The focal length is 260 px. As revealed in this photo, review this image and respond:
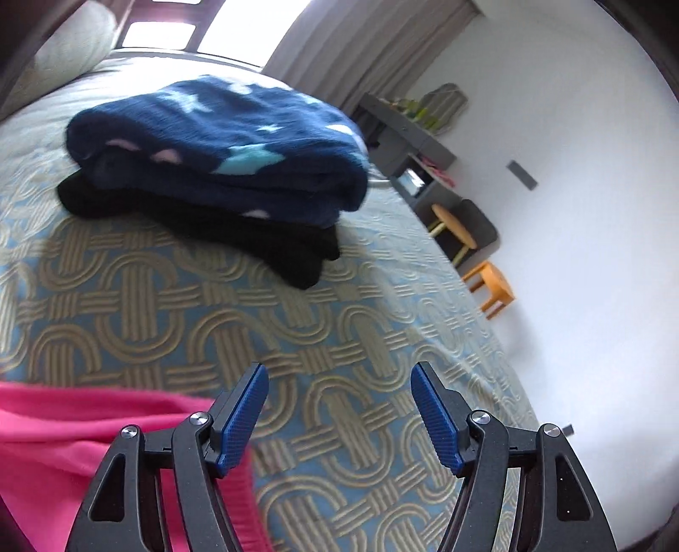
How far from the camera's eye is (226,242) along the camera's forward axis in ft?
0.69

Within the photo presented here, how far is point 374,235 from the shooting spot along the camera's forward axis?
1.203ft

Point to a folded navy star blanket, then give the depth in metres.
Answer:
(221, 140), 0.154 metres

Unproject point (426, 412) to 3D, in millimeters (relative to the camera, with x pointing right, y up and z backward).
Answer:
(34, -46, -94)

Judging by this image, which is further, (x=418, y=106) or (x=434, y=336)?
(x=418, y=106)

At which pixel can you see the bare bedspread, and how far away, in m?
[323, 340], 0.210 m

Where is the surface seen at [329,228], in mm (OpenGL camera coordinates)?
(-11, 69, -258)

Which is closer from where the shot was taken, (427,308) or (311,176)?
(311,176)

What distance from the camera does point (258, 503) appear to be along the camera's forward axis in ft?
0.36

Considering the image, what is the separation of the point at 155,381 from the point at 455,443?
154mm

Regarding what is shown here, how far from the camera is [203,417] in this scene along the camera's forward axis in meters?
0.07

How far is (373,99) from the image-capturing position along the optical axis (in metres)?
1.66

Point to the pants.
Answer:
(85, 446)

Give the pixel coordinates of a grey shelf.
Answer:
(408,145)

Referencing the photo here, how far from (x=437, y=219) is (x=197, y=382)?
1.84 metres

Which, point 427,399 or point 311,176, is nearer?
point 427,399

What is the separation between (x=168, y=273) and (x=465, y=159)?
6.616 ft

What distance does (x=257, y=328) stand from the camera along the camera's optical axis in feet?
0.60

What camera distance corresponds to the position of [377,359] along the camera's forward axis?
0.23 metres

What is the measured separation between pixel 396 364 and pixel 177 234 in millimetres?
229

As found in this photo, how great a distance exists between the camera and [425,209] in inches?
64.02
